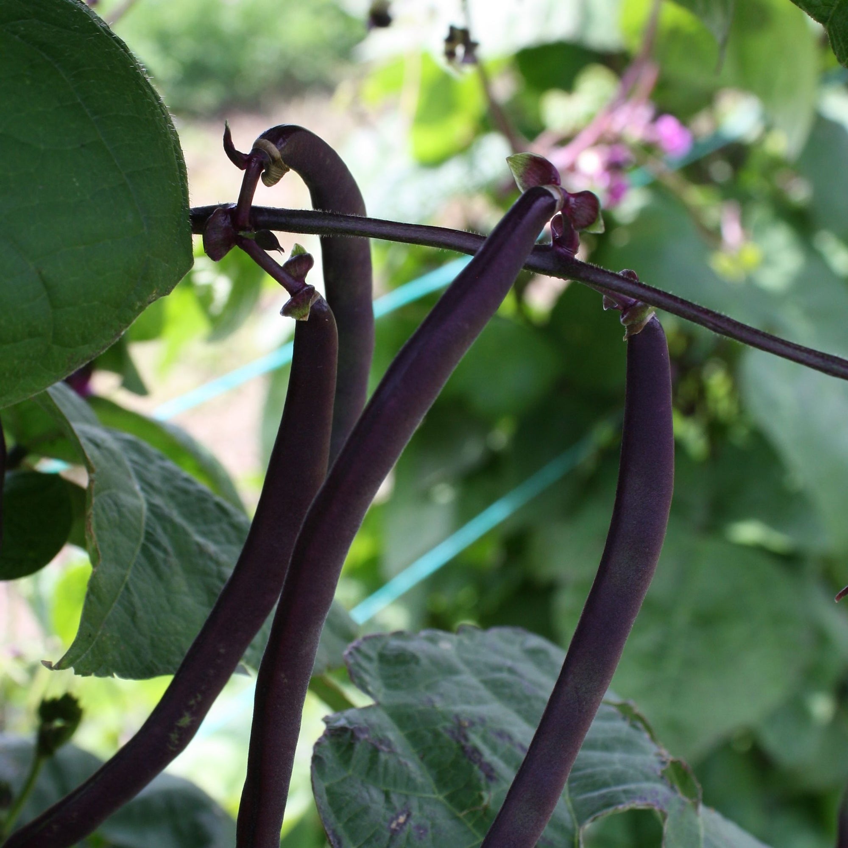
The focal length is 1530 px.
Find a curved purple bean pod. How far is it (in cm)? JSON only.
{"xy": [335, 261], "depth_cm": 36.6}
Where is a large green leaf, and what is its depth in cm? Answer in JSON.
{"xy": [151, 553], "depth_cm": 38.5}
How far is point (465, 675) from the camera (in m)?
0.426
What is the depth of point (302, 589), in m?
0.316
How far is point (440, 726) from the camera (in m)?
0.399
